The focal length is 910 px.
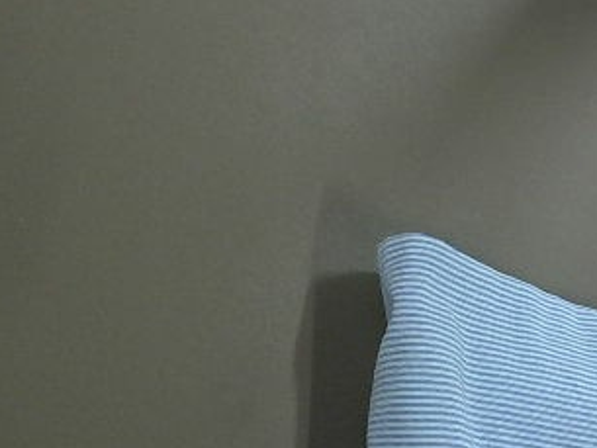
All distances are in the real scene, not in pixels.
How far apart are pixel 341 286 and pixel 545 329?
0.287 feet

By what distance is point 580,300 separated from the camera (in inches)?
16.00

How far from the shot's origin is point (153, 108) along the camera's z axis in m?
0.342

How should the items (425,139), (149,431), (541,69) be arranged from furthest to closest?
(541,69)
(425,139)
(149,431)

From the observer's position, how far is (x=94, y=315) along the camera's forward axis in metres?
0.309

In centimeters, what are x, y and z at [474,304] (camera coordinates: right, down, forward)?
(6.9, 3.2, 35.6)

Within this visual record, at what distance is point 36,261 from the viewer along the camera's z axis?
306 mm

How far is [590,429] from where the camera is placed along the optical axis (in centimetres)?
36.7

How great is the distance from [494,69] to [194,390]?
0.211 meters

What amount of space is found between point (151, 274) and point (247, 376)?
0.164 ft

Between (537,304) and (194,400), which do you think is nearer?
(194,400)

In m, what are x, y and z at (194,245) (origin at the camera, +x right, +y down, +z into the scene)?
(-0.038, 0.008, 0.333)

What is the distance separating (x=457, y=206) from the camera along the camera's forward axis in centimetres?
39.1

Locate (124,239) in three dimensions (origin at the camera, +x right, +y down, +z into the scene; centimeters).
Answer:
(-6.1, 0.5, 32.2)

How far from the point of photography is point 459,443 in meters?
0.327

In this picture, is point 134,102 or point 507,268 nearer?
point 134,102

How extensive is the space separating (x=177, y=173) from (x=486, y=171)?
0.144 metres

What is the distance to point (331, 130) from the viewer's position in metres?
0.374

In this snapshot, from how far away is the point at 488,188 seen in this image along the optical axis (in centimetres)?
40.1

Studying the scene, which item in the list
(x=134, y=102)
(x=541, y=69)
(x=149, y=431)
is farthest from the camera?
(x=541, y=69)

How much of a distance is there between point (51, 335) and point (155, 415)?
4.4 cm

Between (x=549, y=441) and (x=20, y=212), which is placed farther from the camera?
(x=549, y=441)

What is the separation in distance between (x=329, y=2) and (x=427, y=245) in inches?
4.73
